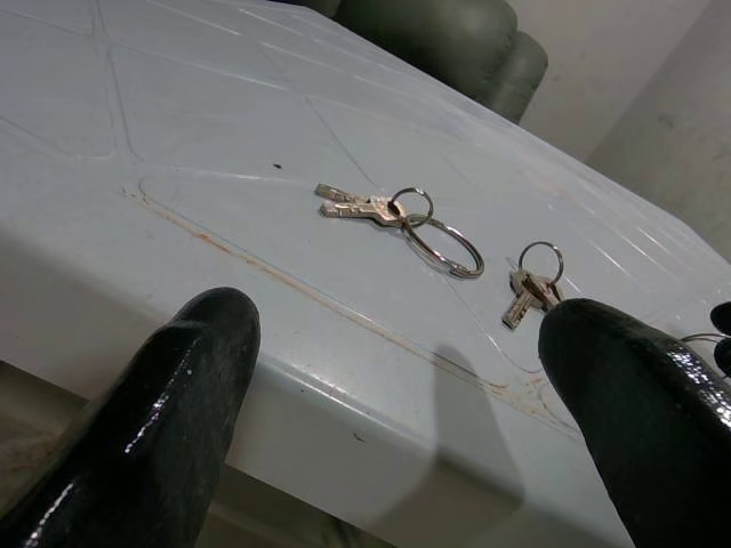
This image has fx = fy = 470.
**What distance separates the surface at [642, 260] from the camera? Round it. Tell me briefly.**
Approximately 39 centimeters.

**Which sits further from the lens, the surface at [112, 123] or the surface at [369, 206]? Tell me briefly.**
I'd go with the surface at [369, 206].

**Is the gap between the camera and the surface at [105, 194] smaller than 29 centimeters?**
Yes

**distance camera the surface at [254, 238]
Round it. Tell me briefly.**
About 15 centimeters.

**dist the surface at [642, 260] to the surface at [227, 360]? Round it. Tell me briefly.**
Close to 40 centimeters.

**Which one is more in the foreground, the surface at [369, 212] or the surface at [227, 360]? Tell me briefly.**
The surface at [227, 360] is closest.

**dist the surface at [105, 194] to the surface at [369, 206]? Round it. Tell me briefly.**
I'd say 10 centimeters.

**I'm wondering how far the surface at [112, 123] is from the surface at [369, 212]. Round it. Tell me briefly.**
Around 10 centimeters, point to point.

